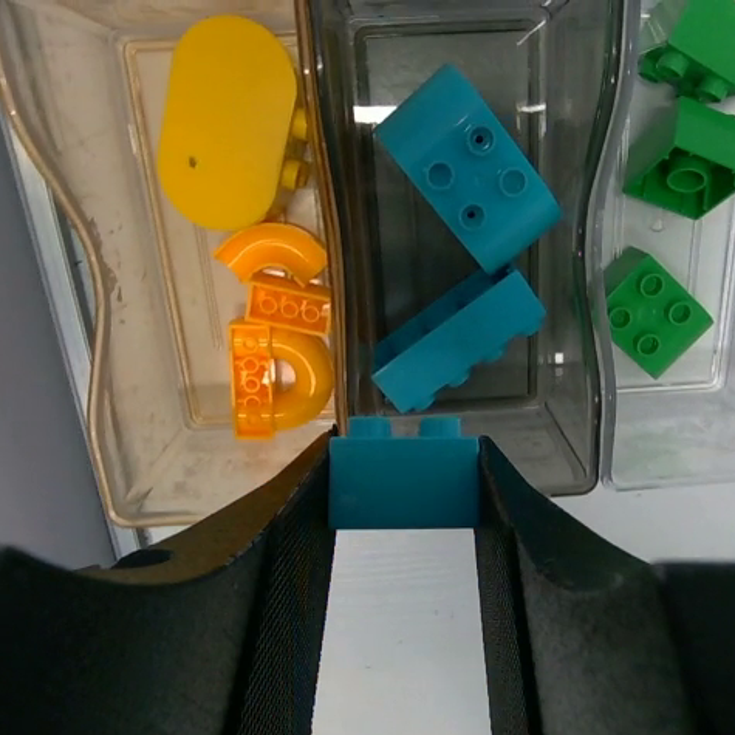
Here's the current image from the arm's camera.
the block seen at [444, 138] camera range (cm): 18
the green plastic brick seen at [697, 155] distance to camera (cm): 19
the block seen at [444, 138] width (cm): 3
